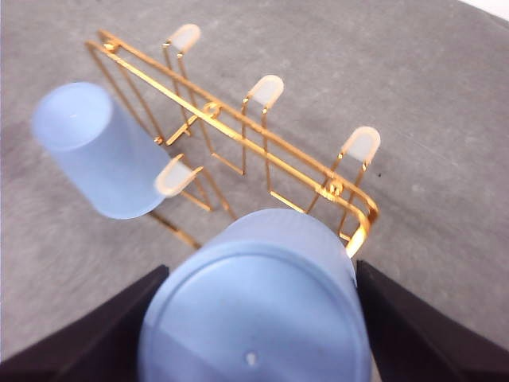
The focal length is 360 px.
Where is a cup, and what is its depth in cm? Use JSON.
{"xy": [99, 152], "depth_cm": 25.4}
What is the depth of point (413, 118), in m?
0.411
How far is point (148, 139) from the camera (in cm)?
30.6
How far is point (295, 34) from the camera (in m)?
0.469
